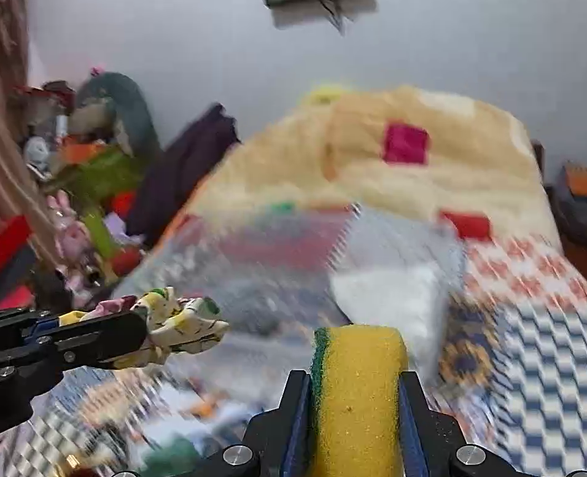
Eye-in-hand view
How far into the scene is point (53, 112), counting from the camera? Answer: Roughly 168.6 centimeters
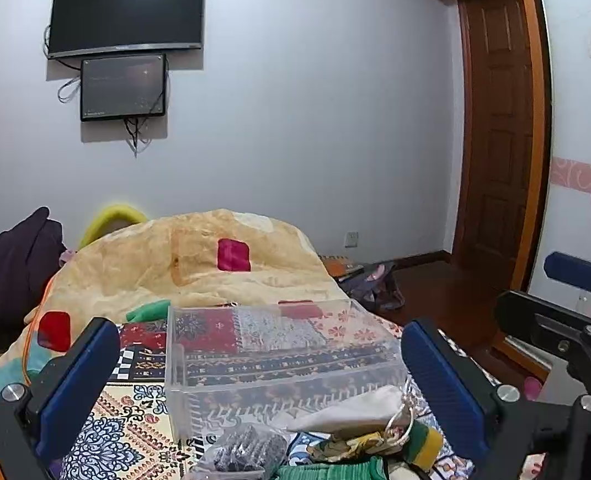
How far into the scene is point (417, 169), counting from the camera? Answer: Roughly 207.5 centimeters
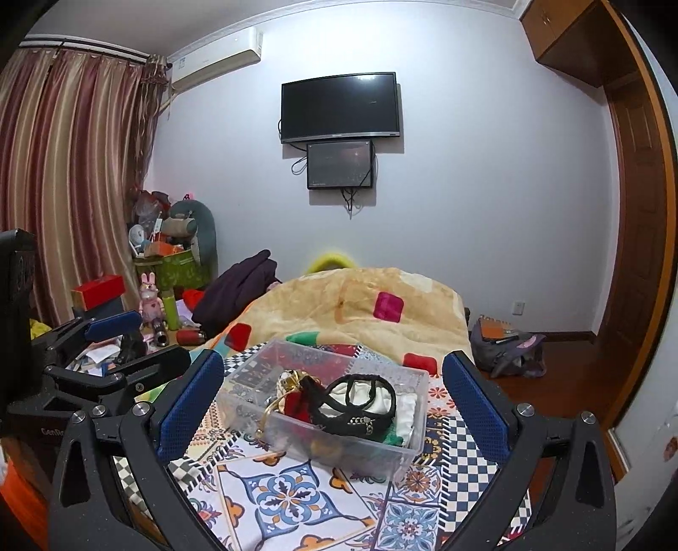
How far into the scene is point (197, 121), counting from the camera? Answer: Roughly 159.7 centimeters
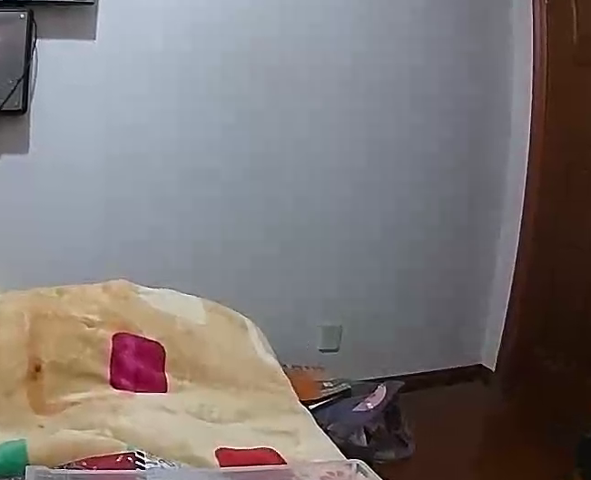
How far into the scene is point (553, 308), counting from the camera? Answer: Roughly 206.5 centimeters
